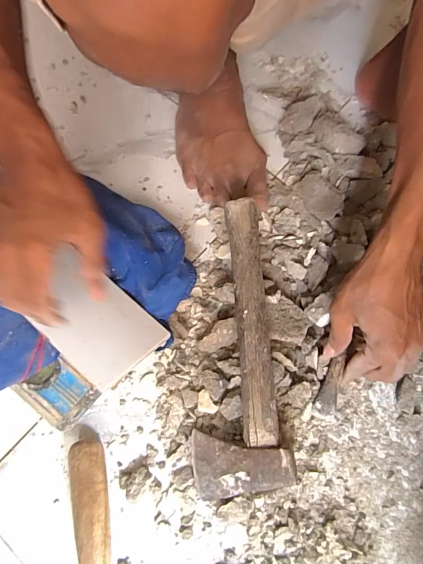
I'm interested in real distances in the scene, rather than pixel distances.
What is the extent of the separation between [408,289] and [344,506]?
22.6cm

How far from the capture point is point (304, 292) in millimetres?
425

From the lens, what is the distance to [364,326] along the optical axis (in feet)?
1.019

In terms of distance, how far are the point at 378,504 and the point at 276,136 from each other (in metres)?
0.448

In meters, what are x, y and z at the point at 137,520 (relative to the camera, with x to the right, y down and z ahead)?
(-0.074, 0.238, 0.347)

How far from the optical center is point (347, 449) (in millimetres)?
370

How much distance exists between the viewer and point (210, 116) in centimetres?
46.6

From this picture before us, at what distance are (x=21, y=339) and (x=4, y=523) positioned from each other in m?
0.184

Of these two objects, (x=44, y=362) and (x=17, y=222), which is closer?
(x=17, y=222)

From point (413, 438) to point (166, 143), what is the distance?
0.460m

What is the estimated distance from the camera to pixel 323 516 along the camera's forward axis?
1.133 feet

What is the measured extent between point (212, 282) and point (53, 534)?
1.004 feet

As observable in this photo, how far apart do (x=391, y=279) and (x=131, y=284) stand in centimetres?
25.6

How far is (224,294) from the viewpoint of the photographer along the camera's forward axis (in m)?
0.410

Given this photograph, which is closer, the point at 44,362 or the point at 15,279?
the point at 15,279

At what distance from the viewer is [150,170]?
487mm

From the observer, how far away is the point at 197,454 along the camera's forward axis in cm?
35.4

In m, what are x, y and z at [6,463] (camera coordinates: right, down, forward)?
(-0.214, 0.189, 0.368)

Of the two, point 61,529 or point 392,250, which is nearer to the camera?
point 392,250

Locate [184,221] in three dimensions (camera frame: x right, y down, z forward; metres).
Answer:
(-0.033, -0.074, 0.466)

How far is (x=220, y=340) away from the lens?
1.304ft
